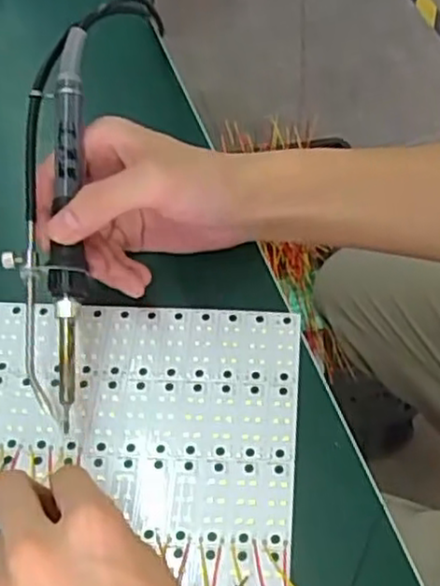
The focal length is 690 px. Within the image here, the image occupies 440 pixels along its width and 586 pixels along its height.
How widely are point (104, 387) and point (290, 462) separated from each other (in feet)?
0.37

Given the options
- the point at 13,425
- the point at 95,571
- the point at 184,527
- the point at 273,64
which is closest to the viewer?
the point at 95,571

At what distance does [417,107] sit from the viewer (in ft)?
5.25

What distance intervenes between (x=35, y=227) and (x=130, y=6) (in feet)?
0.59

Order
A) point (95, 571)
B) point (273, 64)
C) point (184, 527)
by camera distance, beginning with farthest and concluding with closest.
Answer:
1. point (273, 64)
2. point (184, 527)
3. point (95, 571)

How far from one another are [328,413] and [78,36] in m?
0.24

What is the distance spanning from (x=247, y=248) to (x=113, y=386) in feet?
0.39

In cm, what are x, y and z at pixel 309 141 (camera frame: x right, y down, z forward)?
(17.9, -28.9, 136.3)

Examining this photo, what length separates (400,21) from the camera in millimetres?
1780

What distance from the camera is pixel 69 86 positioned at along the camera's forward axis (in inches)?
15.29

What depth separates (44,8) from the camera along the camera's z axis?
582 millimetres

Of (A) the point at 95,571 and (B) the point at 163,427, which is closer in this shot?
(A) the point at 95,571

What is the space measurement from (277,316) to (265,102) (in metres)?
1.39

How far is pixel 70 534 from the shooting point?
26.5 centimetres

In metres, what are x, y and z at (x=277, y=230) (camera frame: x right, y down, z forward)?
(0.036, -0.036, 0.417)

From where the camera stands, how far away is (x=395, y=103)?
1618 mm

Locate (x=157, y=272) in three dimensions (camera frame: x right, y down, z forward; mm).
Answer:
(-37, -11, 432)

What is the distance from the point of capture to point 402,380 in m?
0.66

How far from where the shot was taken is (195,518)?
34.2cm

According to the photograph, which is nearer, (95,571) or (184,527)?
(95,571)

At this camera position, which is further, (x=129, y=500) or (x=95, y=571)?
(x=129, y=500)

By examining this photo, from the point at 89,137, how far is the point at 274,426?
18.4cm

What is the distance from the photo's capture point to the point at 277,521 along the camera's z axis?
1.107 ft
